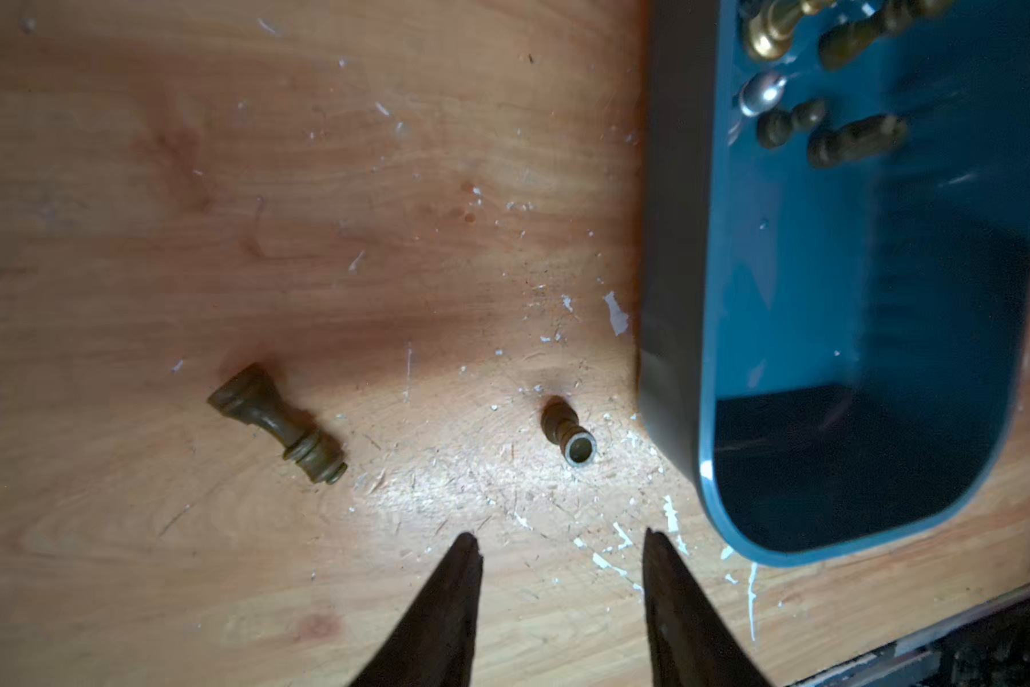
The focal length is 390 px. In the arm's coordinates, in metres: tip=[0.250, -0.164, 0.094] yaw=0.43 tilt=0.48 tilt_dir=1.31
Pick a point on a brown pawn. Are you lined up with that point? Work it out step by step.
Brown pawn: at (780, 122)
Spot straight below the gripper: (499, 436)
Offset right in the picture ~ 0.129 m
Offset up in the picture ~ 0.131 m
Picture right, in the arm's axes = (cos(yaw), sin(yaw)) = (cos(0.43), sin(0.43)) = (0.909, 0.417)
Picture up, in the arm's axes = (-sin(yaw), cos(yaw)) = (-0.417, 0.909)
Move = offset right * picture right + offset up * picture up = 0.129 * (0.909, 0.417) + 0.131 * (-0.417, 0.909) = (0.063, 0.173) m
New position = tip + move = (0.250, -0.164) + (0.063, 0.173) = (0.313, 0.009) m
Length of the move = sqrt(0.063**2 + 0.173**2) = 0.184 m
Lined up (within 0.02 m)? 0.184 >= 0.02, so no
